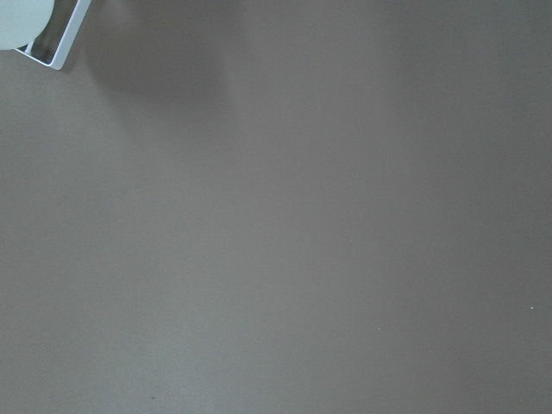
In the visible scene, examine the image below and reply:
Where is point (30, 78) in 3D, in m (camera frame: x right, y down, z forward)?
(-0.219, -0.117, 0.357)

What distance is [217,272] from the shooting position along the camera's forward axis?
0.364m

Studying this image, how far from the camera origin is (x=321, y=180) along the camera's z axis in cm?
34.9

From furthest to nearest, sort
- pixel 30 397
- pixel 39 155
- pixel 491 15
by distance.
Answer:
1. pixel 30 397
2. pixel 39 155
3. pixel 491 15

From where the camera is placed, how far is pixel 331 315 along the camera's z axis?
36.1cm

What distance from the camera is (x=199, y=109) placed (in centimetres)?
35.0

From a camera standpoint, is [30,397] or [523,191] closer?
[523,191]

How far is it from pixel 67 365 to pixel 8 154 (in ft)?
0.673

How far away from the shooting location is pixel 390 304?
356 mm

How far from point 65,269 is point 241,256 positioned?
0.546ft

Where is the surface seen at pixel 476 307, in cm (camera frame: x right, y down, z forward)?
(17.5, 8.6, 35.1)

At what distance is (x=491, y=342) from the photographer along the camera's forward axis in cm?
35.4

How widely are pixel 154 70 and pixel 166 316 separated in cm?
22.2

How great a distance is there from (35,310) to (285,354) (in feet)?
0.785

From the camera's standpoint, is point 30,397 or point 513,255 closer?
point 513,255

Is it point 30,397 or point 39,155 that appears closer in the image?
point 39,155

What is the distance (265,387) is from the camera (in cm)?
37.2

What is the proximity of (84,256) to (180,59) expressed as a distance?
7.84 inches

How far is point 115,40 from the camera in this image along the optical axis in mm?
348

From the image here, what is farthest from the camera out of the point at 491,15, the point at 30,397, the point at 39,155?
the point at 30,397

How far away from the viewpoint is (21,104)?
36.0 centimetres

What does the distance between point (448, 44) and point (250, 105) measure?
0.172 m

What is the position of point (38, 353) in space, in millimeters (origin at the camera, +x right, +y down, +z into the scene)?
(-228, 138, 383)
